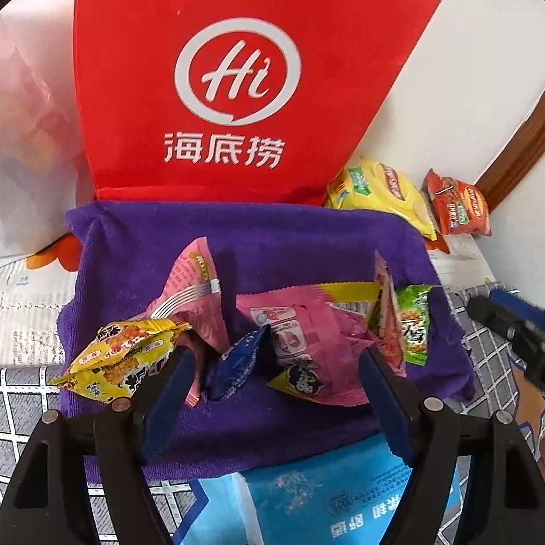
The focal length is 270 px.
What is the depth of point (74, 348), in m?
0.133
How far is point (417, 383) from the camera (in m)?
0.214
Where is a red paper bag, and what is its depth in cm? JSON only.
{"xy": [231, 87], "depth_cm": 14.6}
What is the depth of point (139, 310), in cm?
19.0
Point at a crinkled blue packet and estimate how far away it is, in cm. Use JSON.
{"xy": [229, 374], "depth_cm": 14.8}
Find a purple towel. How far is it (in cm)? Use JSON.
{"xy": [263, 247], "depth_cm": 25.5}
